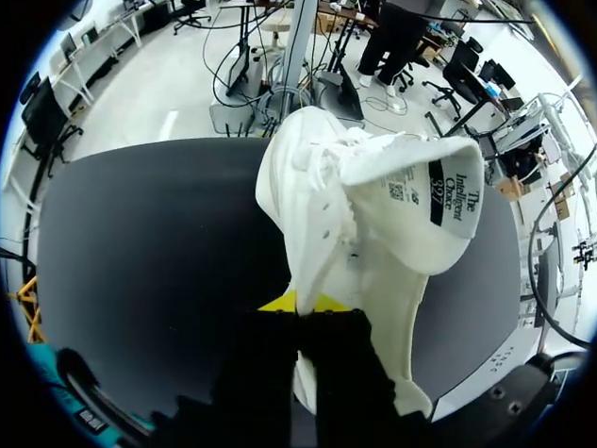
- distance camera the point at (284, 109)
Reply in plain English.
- From the lens, the point at (284, 109) is about 0.933 meters away.
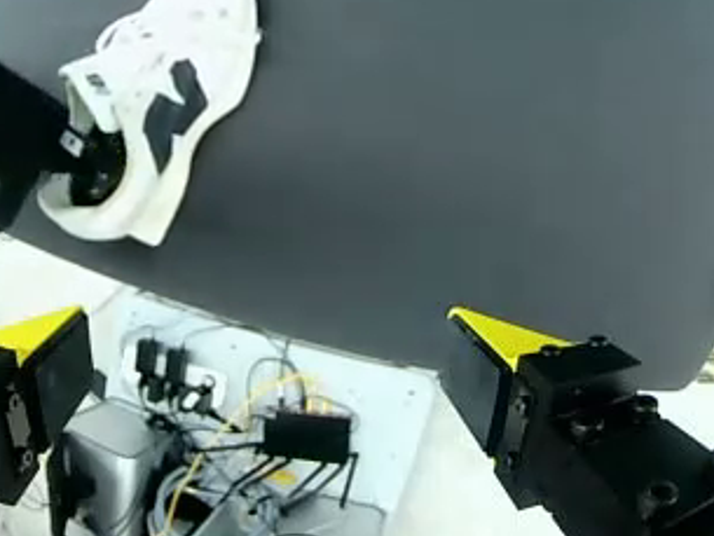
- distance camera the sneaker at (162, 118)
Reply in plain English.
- From the lens, the sneaker at (162, 118) is about 0.366 meters away.
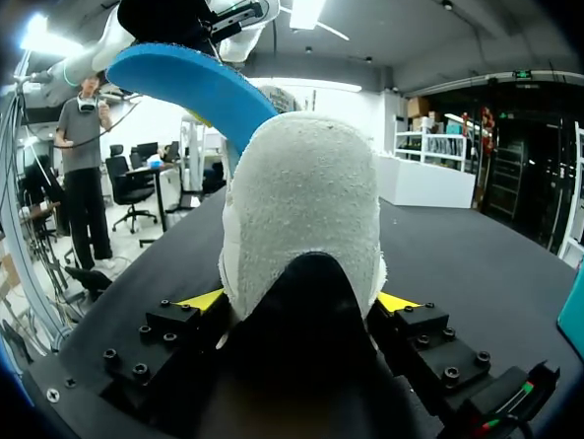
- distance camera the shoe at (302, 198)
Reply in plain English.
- From the lens, the shoe at (302, 198) is about 0.075 meters away.
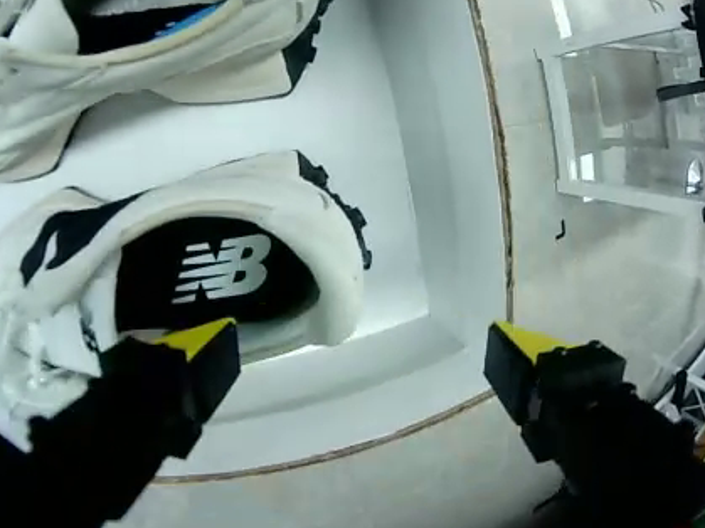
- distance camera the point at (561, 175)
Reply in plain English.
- From the lens, the point at (561, 175) is about 1.151 meters away.
